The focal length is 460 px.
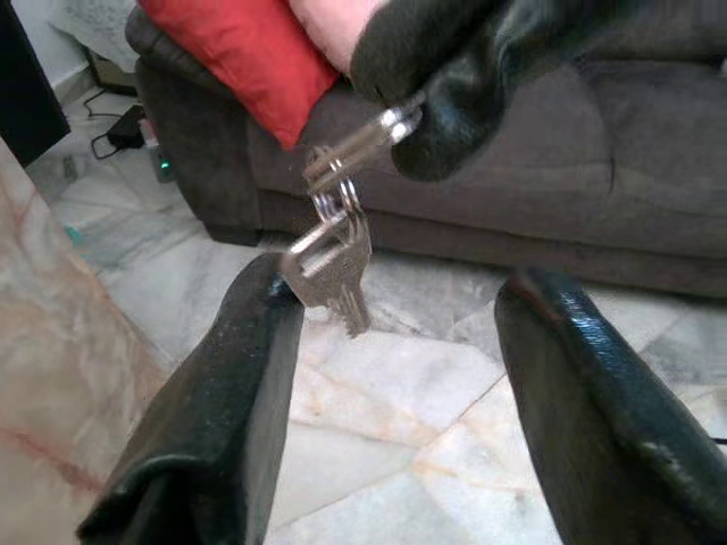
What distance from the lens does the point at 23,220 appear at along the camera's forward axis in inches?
13.58

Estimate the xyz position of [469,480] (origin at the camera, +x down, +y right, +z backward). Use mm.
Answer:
(350, 184, -782)

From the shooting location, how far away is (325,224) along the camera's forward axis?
0.265 ft

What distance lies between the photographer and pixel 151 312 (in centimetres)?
95.0

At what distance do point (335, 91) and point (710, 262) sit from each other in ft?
2.706

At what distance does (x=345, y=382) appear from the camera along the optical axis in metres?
0.894

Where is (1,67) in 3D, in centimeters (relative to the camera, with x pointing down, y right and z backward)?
(-39.1, -66.8, -84.2)

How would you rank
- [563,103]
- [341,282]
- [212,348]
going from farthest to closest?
[563,103]
[341,282]
[212,348]

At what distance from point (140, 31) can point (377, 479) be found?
0.851 metres

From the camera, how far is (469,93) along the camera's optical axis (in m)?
0.075

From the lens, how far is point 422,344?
95.5cm

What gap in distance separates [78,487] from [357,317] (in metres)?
0.459

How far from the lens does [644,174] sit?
819mm

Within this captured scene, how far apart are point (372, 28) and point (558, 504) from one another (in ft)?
0.279

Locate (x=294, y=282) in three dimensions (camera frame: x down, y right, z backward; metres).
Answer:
(0.001, -0.012, -0.082)

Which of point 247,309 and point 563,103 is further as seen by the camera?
point 563,103

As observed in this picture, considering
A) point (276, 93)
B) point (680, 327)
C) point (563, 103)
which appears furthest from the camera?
point (680, 327)

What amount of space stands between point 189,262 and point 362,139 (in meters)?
1.051

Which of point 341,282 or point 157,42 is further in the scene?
point 157,42

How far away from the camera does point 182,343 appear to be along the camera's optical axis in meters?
0.914

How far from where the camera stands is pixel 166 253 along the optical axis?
1.062m

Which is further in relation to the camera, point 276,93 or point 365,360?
point 365,360

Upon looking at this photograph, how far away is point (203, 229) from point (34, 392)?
2.601 feet
